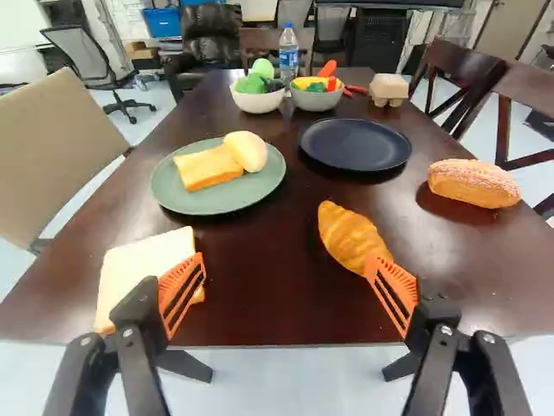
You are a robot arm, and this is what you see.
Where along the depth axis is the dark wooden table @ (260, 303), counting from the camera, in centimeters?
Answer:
24.5 centimeters
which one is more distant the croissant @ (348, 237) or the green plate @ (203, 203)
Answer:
the green plate
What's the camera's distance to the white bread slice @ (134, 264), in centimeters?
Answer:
26.0 centimeters
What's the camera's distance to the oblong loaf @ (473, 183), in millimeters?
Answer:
330 millimeters
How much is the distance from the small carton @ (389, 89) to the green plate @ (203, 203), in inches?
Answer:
25.8 inches
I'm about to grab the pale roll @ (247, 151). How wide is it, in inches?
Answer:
2.5 inches
